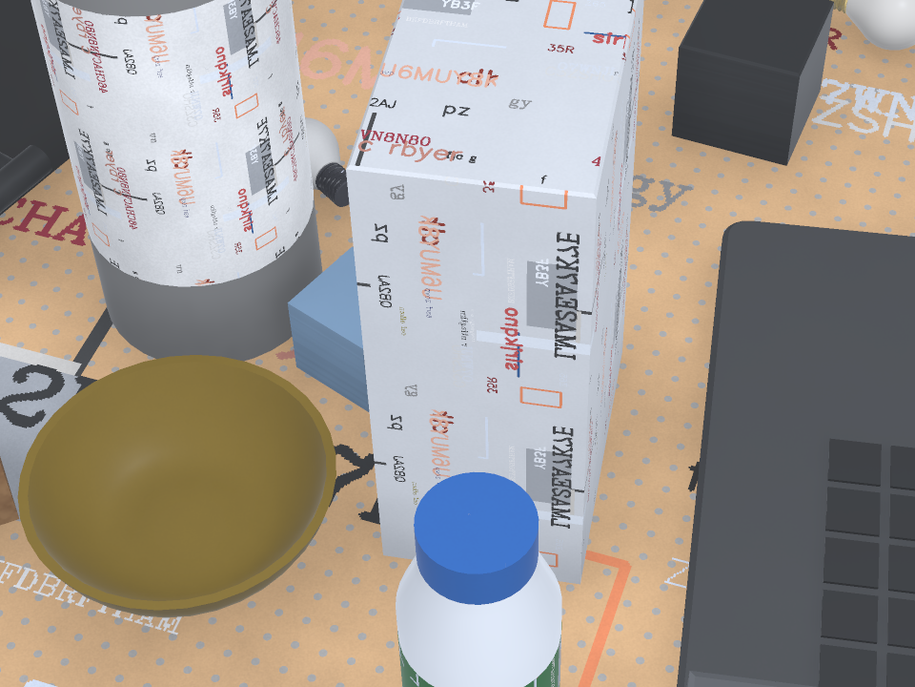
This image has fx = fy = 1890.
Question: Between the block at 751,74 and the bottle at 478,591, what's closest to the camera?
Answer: bottle

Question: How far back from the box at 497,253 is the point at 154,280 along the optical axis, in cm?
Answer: 13.5

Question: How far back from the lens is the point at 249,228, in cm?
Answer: 59.4

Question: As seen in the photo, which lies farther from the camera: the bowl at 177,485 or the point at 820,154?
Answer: point at 820,154

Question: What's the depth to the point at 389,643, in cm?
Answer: 56.2

